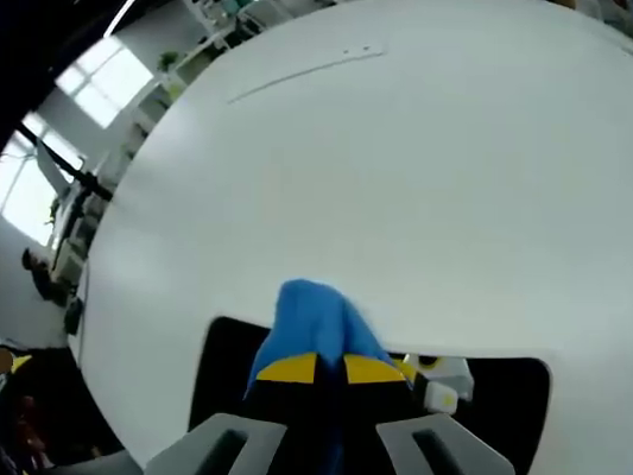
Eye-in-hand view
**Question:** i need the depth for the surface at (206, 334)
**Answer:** Around 17.9 cm.

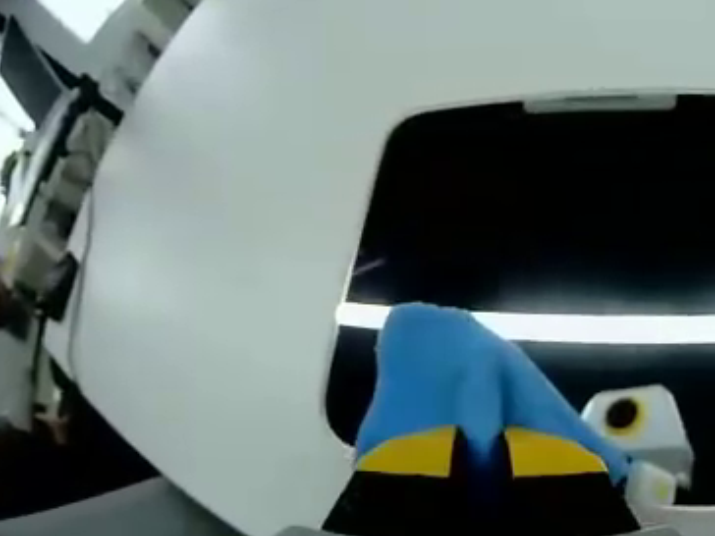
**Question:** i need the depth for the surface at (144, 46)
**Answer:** Around 401.4 cm.

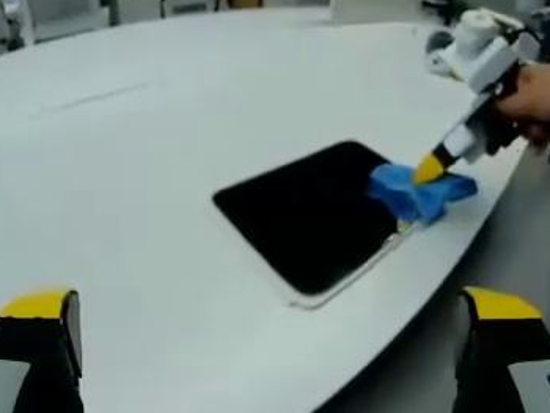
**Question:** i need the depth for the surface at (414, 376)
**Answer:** Around 22.1 cm.

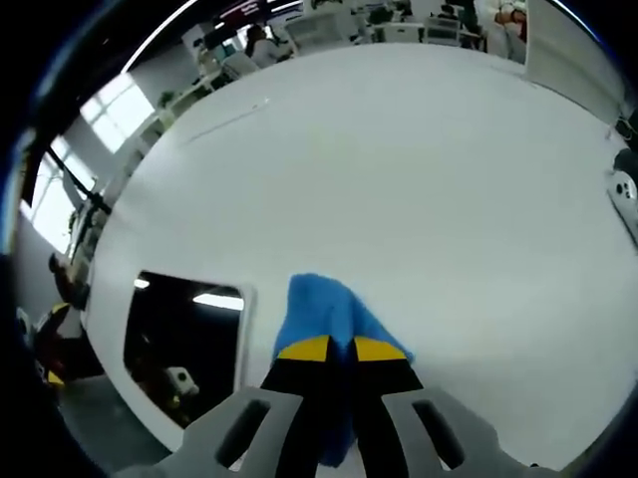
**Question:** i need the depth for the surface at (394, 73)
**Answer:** Around 32.3 cm.

